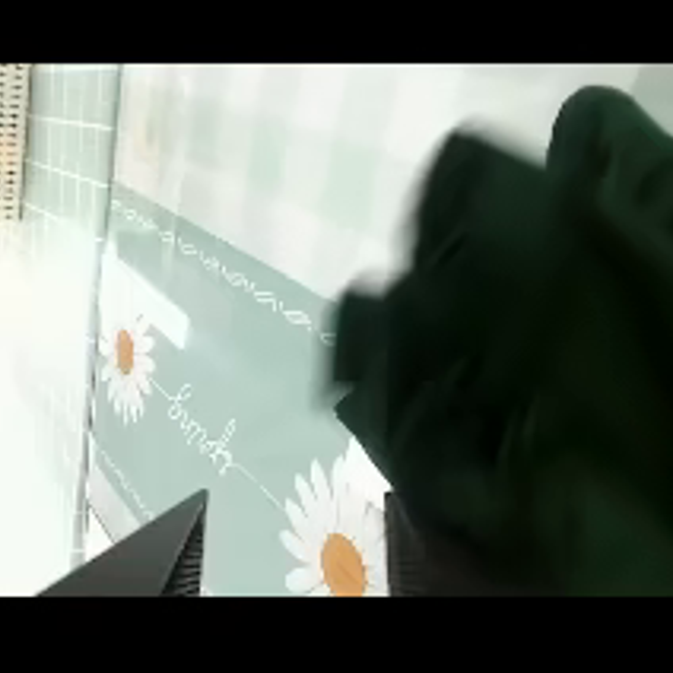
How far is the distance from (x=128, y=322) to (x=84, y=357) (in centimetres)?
13.5

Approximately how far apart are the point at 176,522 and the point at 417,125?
0.222 metres

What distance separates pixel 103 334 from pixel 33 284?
0.242m

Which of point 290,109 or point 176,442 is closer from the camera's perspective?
point 290,109

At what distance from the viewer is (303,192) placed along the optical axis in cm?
39.7

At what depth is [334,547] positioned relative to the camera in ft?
1.311

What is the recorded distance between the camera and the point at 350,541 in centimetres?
38.8

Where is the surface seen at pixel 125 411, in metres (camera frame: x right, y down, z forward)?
(-0.190, 0.067, 0.643)

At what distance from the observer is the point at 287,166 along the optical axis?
40.8cm

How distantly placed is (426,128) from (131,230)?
346 millimetres

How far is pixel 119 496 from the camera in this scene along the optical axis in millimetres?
677

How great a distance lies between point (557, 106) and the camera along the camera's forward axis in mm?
268

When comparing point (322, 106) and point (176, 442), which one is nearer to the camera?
point (322, 106)

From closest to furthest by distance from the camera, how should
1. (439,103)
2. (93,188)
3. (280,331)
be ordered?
(439,103)
(280,331)
(93,188)

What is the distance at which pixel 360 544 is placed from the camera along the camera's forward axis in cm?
38.1

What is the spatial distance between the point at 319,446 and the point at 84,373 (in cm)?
41.1

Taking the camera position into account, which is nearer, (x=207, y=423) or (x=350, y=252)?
(x=350, y=252)

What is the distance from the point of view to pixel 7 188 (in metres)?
0.846

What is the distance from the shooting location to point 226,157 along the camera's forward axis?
46.3 centimetres

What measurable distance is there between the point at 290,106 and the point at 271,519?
0.246 m

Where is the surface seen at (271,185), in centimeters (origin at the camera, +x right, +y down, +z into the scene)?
(-3.8, -8.7, 42.2)

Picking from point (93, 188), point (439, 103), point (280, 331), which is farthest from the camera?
point (93, 188)

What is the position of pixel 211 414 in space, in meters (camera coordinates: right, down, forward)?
(-0.089, 0.055, 0.509)
